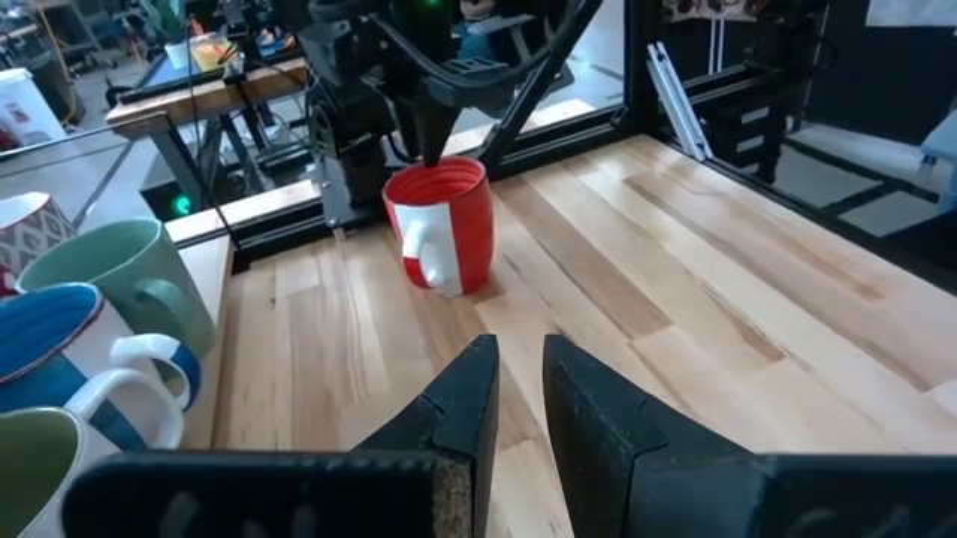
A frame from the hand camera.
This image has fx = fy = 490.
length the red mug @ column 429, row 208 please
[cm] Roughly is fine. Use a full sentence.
At its longest, the red mug @ column 429, row 208 measures roughly 12 centimeters.
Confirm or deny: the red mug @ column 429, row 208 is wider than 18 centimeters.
No.
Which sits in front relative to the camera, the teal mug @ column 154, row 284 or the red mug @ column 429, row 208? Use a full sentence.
Depth-wise, of the teal mug @ column 154, row 284 and the red mug @ column 429, row 208, the nearer is the teal mug.
